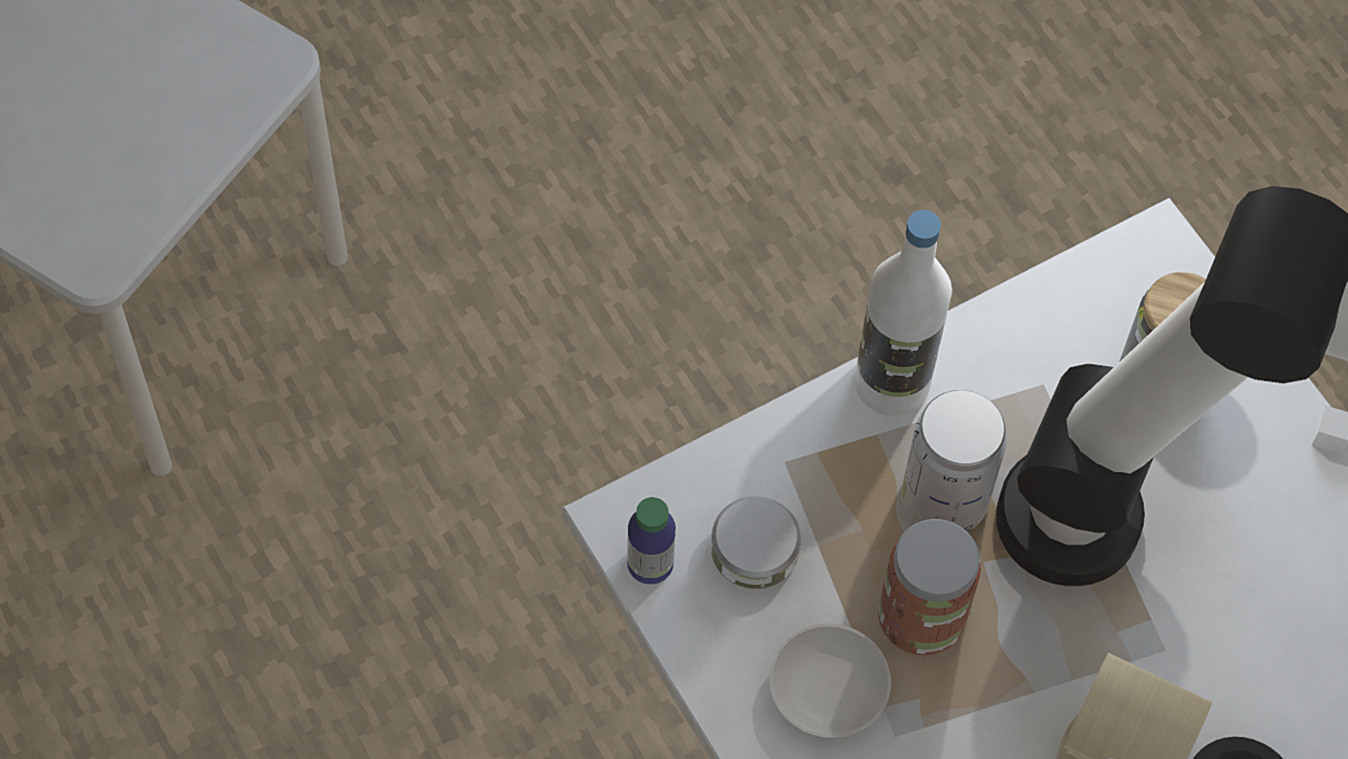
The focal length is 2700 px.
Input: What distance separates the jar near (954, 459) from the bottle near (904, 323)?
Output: Somewhere around 0.14 meters.
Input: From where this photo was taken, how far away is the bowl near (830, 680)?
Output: 2.53 meters from the camera.
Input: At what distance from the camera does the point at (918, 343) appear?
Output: It's 2.54 meters away.
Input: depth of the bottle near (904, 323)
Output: It's 2.51 meters away.
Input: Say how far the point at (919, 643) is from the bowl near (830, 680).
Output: About 0.09 meters, straight-line.
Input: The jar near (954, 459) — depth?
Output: Approximately 2.48 meters.
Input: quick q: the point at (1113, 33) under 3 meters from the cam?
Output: no
